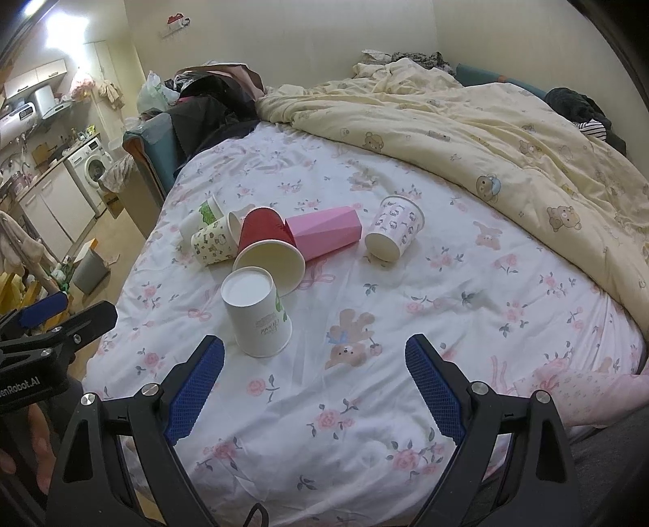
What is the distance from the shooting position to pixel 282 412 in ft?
0.68

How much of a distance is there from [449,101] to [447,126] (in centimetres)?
33.3

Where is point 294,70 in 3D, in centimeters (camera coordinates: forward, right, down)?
(118.5, -12.1, -124.1)

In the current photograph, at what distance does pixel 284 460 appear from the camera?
0.556ft

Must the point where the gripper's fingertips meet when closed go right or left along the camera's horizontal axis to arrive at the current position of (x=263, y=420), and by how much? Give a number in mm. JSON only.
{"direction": "left", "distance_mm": 49}

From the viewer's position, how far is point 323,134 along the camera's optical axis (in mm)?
626

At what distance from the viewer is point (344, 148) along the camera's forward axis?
1.903 feet

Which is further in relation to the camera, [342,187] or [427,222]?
[342,187]

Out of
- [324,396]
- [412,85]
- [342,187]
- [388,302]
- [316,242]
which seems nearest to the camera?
[324,396]

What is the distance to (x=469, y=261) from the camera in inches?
11.41

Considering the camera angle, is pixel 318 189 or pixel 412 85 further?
pixel 412 85

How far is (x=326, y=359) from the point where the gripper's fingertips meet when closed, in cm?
12.7

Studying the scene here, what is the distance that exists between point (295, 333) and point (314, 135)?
2.044 feet

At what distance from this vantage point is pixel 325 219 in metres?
0.32

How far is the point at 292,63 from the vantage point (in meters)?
1.15

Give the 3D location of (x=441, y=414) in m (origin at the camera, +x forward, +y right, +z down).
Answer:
(0.070, 0.046, 0.052)

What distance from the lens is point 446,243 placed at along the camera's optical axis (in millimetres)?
320

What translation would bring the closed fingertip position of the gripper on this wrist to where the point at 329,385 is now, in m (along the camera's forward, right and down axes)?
(0.092, 0.013, 0.074)

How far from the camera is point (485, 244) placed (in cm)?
30.0

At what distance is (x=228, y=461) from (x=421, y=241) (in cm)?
35.8

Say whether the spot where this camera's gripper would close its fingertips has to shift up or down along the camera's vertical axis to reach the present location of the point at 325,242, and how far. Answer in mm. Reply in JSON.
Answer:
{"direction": "up", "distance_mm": 72}

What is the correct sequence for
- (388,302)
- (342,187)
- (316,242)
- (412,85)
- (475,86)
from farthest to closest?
(412,85), (475,86), (342,187), (316,242), (388,302)

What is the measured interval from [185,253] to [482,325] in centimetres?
45.4

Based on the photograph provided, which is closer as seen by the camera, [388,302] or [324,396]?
[324,396]

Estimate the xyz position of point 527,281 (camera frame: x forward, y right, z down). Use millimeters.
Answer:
(242, 283, 16)

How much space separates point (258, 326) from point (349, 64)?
5.465 feet

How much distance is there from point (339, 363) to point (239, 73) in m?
1.41
